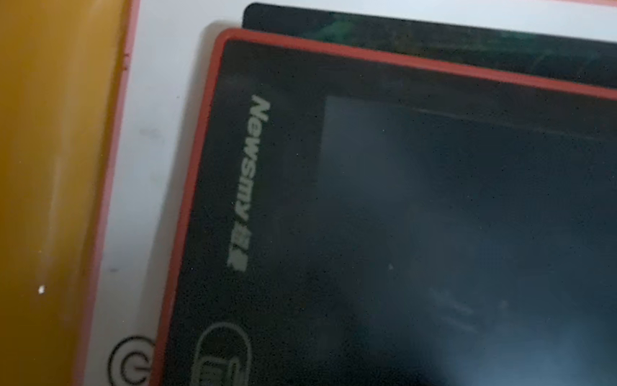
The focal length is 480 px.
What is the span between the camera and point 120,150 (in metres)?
0.106

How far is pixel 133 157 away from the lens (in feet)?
0.348

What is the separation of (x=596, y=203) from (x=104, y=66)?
0.110m

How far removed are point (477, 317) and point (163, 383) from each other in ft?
0.217

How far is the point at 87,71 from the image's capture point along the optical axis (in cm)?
10.4

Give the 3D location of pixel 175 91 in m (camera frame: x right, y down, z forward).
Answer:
(-0.030, -0.022, 0.105)

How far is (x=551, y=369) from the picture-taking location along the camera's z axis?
0.357ft

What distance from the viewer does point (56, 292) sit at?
0.337 ft

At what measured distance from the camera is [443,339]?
10.8 centimetres

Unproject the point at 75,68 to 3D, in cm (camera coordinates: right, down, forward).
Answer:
(-5.4, -2.7, 10.4)

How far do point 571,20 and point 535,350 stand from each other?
2.58 inches

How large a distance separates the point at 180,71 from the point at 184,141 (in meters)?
0.015

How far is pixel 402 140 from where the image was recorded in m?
0.105

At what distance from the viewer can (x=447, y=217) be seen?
0.349 ft

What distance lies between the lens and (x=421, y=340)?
0.108 m

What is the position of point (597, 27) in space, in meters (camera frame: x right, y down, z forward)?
(0.062, -0.034, 0.107)
